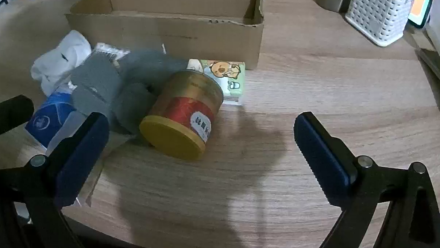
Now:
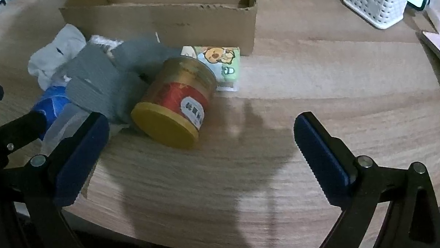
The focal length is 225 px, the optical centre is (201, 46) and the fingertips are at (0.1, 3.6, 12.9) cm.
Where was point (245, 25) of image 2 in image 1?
[252, 41]
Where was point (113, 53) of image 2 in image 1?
[119, 63]
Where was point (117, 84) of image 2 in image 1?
[123, 94]
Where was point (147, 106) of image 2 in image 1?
[156, 119]
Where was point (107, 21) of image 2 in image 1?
[113, 29]
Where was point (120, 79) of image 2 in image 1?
[126, 90]
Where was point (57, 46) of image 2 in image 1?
[61, 52]
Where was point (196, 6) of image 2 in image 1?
[204, 21]
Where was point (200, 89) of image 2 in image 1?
[207, 104]
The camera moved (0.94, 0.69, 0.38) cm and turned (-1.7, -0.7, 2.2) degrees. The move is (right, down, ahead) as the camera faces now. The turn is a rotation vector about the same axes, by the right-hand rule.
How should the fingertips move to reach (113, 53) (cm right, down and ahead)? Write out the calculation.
Match in image 1: (119, 63)
Lens distortion: small
With the camera's turn undone = (119, 63) rotated by (1.7, 0.7, -2.2) degrees = (123, 59)
Disparity in x = 123 - 113 = 10 px
Pixels from centre = 123 - 201 = -78 px
Depth = (focal length · move right - pixels from centre · move ahead) / disparity = (225 · 0.94 - (-78) · 0.38) / 10 = (211.5 - (-29.64)) / 10 = 241.14 / 10 = 24.1 cm
Right of the camera ≈ -10.0 cm
Down from the camera ≈ 0.8 cm
Offset = (right, down, depth) - fingertips = (-10.0, 0.8, 24.1) - (0.1, 3.6, 12.9) = (-10.1, -2.8, 11.2) cm
Would the fingertips close on that exact spot? no
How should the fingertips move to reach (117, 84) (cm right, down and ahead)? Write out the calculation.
Match in image 1: (123, 94)
Lens distortion: too large to triangulate
Depth by eye ≈ 19.7 cm
Right of the camera ≈ -7.8 cm
Down from the camera ≈ 3.5 cm
Offset = (right, down, depth) - fingertips = (-7.8, 3.5, 19.7) - (0.1, 3.6, 12.9) = (-7.9, -0.1, 6.8) cm
Would the fingertips close on that exact spot? no
